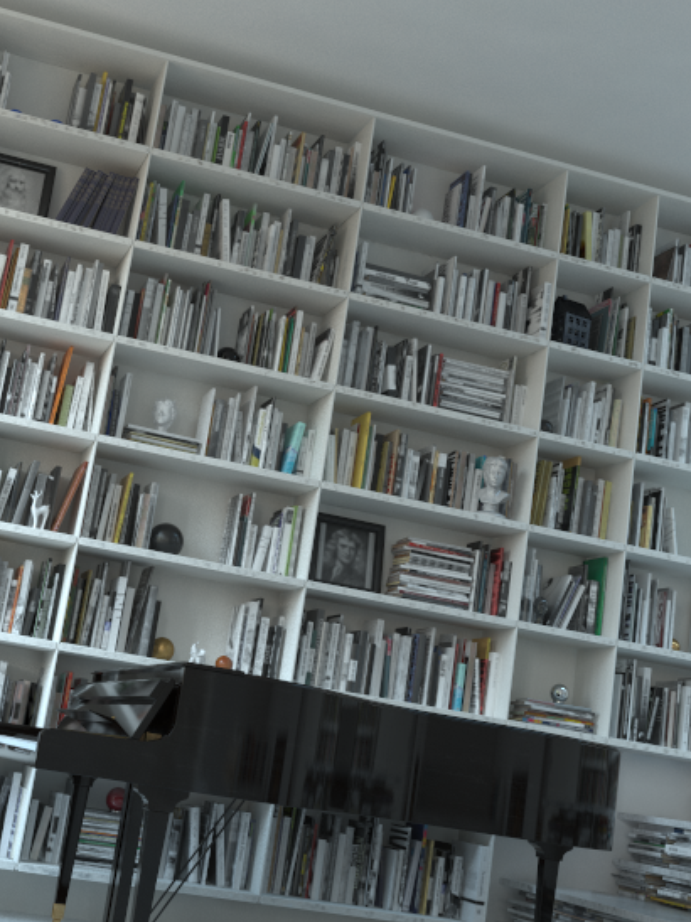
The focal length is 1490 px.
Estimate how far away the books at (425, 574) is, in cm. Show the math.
Edge pixels: (389, 571), (471, 579)
True size ≈ 31.8 cm
Size in pixels = √((471 - 389)² + (579 - 571)²) = 82 px
Distance from the camera = focal length × true size / size in pixels = 1490 × 31.8 / 82 = 577.8 cm
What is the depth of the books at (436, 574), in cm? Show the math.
Edge pixels: (389, 570), (471, 575)
True size ≈ 31.8 cm
Size in pixels = √((471 - 389)² + (575 - 570)²) = 82 px
Distance from the camera = focal length × true size / size in pixels = 1490 × 31.8 / 82 = 577.8 cm
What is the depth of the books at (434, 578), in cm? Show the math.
Edge pixels: (388, 576), (471, 583)
True size ≈ 32.0 cm
Size in pixels = √((471 - 388)² + (583 - 576)²) = 83 px
Distance from the camera = focal length × true size / size in pixels = 1490 × 32.0 / 83 = 574.5 cm
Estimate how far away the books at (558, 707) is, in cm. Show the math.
Edge pixels: (509, 712), (593, 710)
True size ≈ 32.1 cm
Size in pixels = √((593 - 509)² + (712 - 710)²) = 84 px
Distance from the camera = focal length × true size / size in pixels = 1490 × 32.1 / 84 = 569.4 cm
